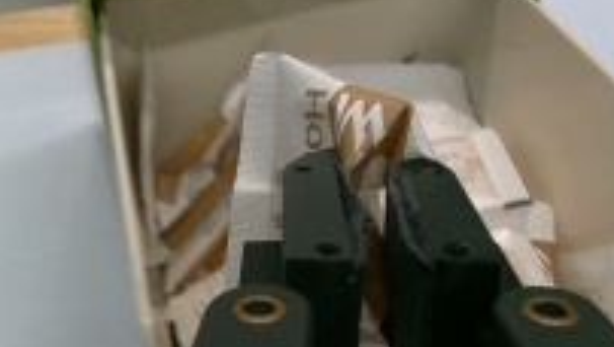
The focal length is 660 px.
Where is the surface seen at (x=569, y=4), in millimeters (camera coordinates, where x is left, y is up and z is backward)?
(-179, 115, -456)

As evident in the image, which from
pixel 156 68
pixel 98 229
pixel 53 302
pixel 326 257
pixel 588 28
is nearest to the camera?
pixel 326 257

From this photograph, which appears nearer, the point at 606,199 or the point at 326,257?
the point at 326,257

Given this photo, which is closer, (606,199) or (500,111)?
(606,199)

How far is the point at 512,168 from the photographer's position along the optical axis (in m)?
0.22

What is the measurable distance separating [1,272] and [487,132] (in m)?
0.20

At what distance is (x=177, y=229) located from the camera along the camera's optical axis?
0.699ft

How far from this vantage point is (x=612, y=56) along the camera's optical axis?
1.339ft

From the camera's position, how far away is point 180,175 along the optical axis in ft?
0.70

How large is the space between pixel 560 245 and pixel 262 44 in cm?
11.8

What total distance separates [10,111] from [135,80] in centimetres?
17.2

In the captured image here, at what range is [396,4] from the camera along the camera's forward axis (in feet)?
0.75

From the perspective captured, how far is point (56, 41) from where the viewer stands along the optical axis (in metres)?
0.42

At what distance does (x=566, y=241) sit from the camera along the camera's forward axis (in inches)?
8.16

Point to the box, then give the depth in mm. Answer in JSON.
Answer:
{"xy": [597, 138], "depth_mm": 191}

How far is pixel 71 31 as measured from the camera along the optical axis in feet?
1.42

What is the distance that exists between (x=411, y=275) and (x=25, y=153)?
28.1cm

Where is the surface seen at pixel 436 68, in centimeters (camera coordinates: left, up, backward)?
(-4.7, 3.8, -24.6)
